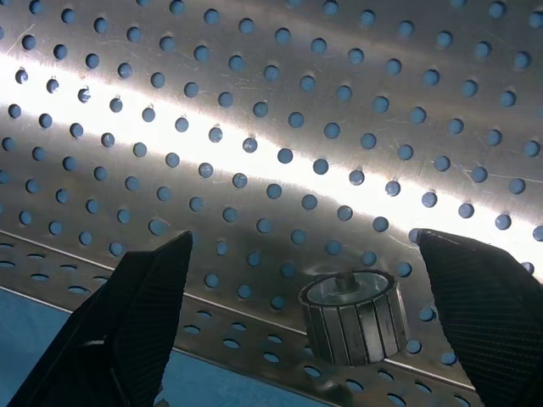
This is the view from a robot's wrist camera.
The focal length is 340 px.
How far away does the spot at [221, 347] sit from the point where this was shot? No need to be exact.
approx. 16 centimeters
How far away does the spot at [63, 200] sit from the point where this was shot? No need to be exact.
approx. 16 centimeters
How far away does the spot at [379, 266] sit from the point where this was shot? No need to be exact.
approx. 15 centimeters
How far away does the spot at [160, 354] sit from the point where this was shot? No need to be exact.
approx. 8 centimeters
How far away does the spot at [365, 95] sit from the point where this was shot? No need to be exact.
approx. 15 centimeters
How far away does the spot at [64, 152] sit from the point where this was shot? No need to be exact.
approx. 16 centimeters
